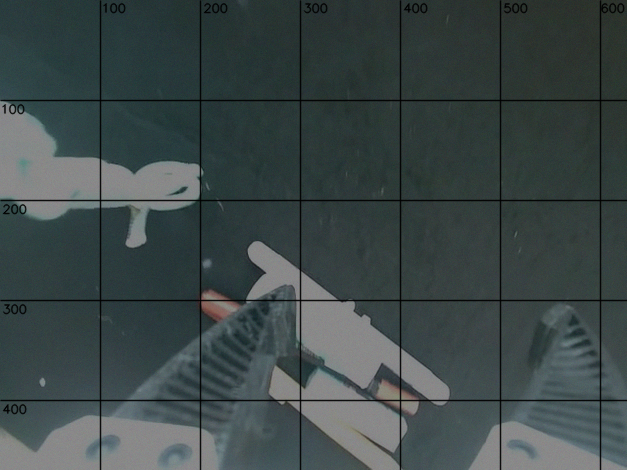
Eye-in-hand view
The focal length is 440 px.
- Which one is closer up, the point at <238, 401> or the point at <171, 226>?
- the point at <238, 401>
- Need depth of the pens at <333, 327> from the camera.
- 24.9 cm
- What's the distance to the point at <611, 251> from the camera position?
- 25.9 cm
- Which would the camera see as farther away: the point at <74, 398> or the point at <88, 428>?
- the point at <74, 398>
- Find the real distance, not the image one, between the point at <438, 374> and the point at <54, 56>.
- 30.8 cm
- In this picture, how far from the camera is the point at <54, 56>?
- 28.4 cm
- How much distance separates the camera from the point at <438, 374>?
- 26.0 cm
